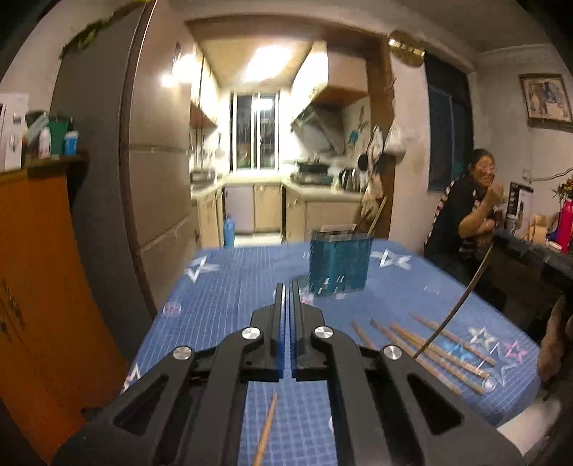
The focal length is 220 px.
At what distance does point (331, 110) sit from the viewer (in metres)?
1.98

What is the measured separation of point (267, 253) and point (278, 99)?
10.676 feet

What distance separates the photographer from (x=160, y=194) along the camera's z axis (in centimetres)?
76.8

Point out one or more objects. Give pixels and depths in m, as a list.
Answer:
- seated person (469, 208): 0.876 m

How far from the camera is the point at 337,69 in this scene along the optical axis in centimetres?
132.3

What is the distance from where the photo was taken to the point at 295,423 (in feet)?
0.65

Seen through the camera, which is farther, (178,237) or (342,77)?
(342,77)

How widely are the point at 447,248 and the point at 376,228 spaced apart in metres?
0.62

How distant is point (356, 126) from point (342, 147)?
1.108ft

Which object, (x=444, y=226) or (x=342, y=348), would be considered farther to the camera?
(x=444, y=226)

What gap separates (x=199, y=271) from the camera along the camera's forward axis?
23.09 inches

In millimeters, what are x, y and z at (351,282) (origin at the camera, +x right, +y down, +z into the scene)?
(147, 105, 488)

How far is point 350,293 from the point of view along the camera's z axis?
0.49 metres

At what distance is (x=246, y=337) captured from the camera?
75mm

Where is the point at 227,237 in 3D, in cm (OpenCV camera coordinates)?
(-75.2, 0.7, 269.3)

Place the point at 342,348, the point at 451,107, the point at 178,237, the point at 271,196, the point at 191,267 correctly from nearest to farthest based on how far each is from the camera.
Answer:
the point at 342,348 < the point at 191,267 < the point at 178,237 < the point at 451,107 < the point at 271,196

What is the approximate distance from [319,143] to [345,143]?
493 millimetres

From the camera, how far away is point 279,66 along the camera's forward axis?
213.9cm
